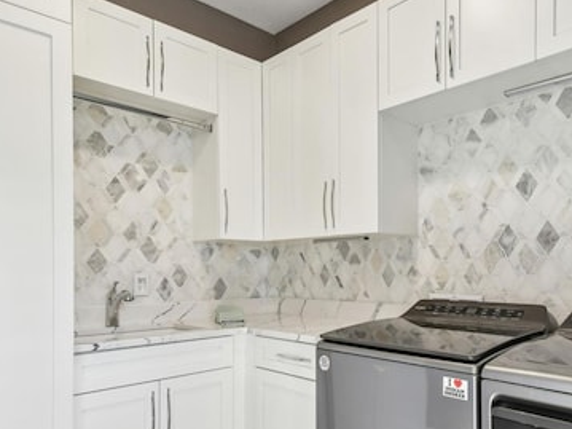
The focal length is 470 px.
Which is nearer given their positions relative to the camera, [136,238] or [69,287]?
[69,287]

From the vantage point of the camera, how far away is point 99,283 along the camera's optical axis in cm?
260

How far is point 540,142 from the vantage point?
1.83 meters

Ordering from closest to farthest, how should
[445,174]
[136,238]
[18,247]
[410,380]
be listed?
[410,380] → [18,247] → [445,174] → [136,238]

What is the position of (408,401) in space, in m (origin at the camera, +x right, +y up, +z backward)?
(0.39, -0.59, -1.41)

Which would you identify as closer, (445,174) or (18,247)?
(18,247)

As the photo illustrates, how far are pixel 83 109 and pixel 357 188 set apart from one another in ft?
4.75

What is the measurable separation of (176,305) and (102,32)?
142 centimetres

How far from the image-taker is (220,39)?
2.96m

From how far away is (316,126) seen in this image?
2511 mm

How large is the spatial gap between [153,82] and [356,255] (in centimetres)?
136

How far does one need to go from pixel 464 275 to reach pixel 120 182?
72.9 inches

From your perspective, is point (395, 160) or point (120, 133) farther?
point (120, 133)

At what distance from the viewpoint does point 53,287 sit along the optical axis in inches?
71.1

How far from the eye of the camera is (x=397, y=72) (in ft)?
6.80

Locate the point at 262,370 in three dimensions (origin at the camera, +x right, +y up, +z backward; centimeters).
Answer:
(-11, -78, -235)

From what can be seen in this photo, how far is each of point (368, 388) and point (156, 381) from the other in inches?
42.2

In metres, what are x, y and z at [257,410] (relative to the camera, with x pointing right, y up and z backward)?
(-0.14, -0.99, -2.35)

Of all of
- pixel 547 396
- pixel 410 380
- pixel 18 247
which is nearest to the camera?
pixel 547 396

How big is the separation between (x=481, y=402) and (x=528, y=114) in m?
1.27

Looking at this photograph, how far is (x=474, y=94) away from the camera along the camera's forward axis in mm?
1919

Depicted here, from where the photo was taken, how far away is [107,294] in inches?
103

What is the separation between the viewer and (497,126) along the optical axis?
200 cm
